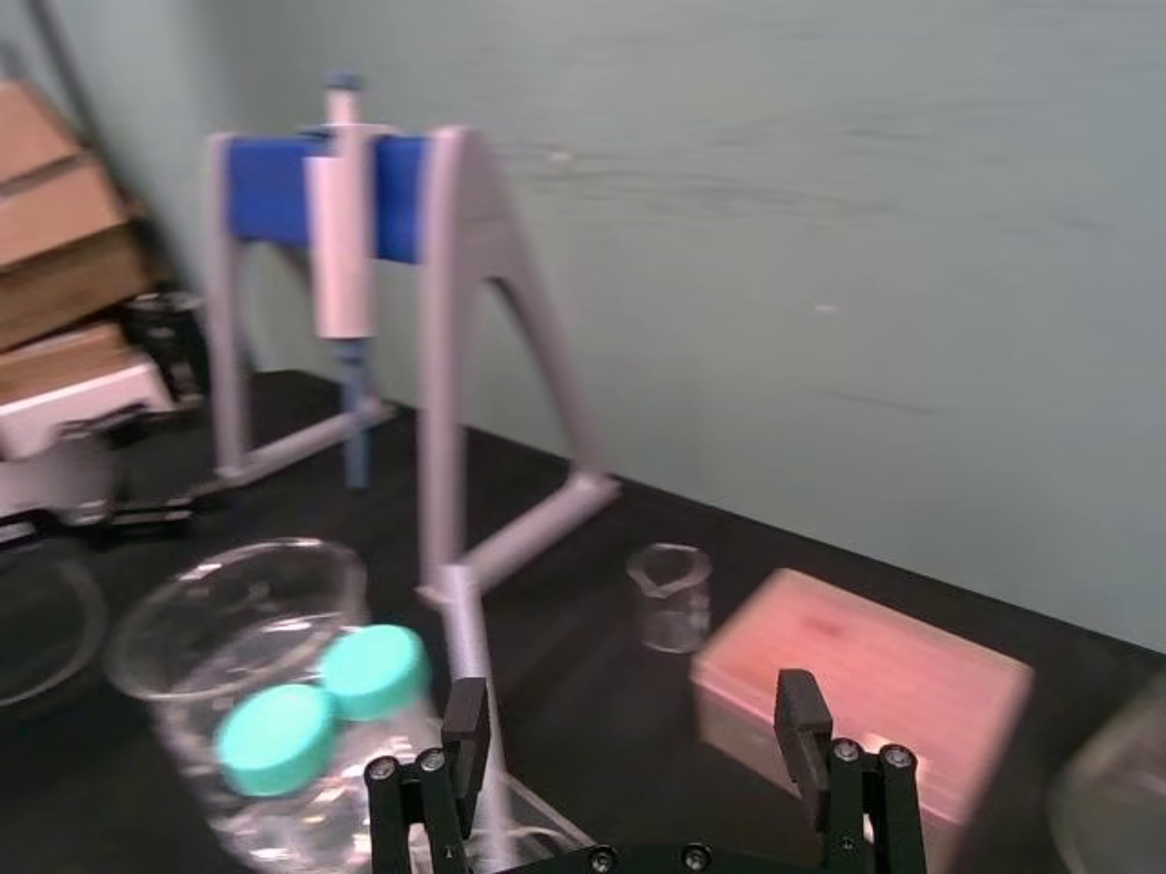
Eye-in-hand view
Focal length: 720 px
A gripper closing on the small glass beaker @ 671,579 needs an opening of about 4 cm.
